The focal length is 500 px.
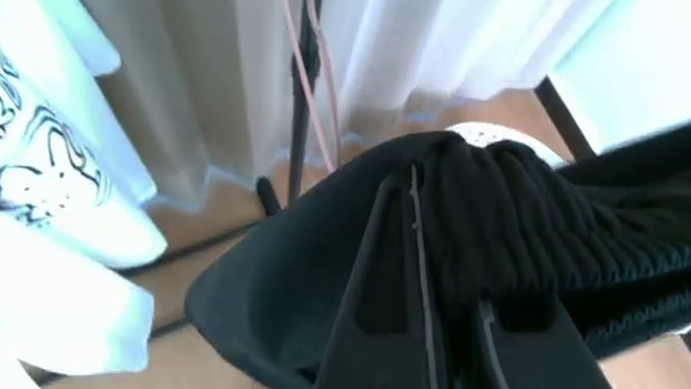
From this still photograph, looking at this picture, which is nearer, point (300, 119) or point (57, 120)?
point (57, 120)

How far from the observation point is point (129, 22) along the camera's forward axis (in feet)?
2.314

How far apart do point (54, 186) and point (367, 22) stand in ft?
1.883

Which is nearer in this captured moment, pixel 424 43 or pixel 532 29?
pixel 424 43

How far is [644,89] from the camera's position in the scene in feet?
4.114

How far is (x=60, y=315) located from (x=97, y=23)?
1.178ft

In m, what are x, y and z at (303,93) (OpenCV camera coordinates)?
(-0.051, -0.127, 0.640)

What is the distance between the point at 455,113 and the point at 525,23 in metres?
0.403

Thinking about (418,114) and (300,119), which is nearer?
(300,119)

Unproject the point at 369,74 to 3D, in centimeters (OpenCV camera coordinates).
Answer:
(5.8, -27.8, 117.2)

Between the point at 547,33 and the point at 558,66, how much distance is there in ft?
0.759

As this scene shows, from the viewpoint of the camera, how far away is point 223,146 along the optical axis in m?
1.210

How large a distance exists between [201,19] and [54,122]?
307mm

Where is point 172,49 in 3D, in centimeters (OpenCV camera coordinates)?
(-28.6, -24.2, 87.8)

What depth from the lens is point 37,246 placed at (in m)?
0.531

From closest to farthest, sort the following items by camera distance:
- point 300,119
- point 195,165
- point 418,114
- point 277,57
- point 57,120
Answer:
1. point 57,120
2. point 300,119
3. point 277,57
4. point 195,165
5. point 418,114

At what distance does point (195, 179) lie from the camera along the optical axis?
1.228m

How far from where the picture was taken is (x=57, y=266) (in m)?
0.573

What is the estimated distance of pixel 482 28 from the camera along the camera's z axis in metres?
1.149

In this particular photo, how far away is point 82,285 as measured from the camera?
0.638 metres

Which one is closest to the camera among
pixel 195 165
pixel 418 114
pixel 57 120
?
pixel 57 120

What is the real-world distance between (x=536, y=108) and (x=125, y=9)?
51.29 inches

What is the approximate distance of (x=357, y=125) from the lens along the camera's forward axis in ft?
4.586
